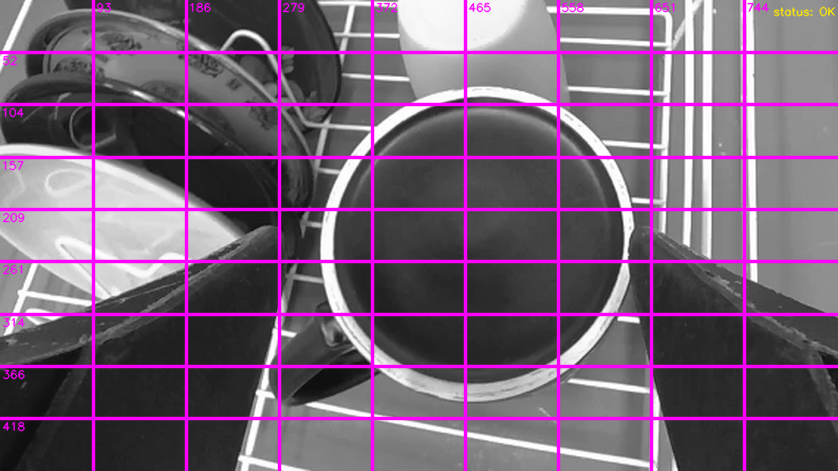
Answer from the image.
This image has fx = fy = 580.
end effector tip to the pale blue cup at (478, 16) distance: 10.2cm
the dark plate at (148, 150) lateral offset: left by 14.5cm
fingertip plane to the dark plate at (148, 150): 9.4cm
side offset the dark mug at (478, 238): right by 0.6cm
